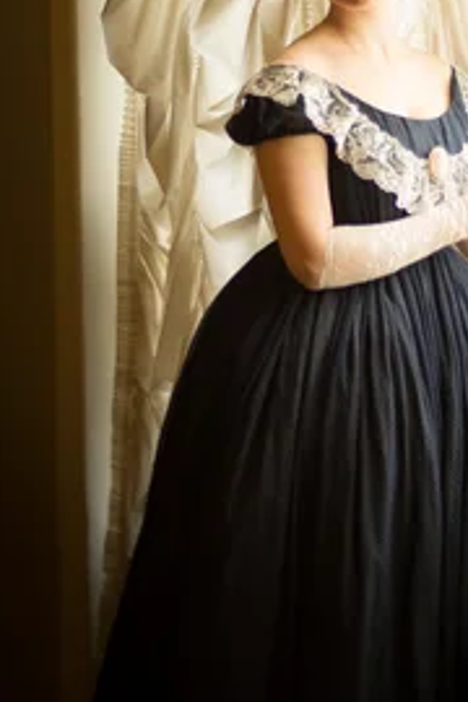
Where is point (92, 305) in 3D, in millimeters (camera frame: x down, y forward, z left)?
(-64, 2498, 196)

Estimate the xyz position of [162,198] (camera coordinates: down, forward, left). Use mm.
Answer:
(-201, 2369, 95)

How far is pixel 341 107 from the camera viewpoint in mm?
1899

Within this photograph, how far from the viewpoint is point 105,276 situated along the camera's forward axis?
8.24 feet

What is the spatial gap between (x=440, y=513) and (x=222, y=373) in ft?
0.98

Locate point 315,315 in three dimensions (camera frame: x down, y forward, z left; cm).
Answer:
(-4, 194, -9)

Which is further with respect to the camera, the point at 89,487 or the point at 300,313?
the point at 89,487

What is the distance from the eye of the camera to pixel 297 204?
1.89 m

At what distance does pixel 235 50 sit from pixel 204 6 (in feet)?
0.24

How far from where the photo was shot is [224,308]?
2047 millimetres

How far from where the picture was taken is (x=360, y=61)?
1.94 meters

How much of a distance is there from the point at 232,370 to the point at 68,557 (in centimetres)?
67

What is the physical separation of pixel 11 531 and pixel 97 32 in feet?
2.46

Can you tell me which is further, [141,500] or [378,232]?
[141,500]

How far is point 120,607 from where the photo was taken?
2.19 m

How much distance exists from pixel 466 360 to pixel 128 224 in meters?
0.64

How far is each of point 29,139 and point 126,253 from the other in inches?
9.8

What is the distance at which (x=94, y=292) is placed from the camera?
98.4 inches

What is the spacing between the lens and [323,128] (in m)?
1.88

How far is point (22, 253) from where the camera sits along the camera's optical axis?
257 centimetres
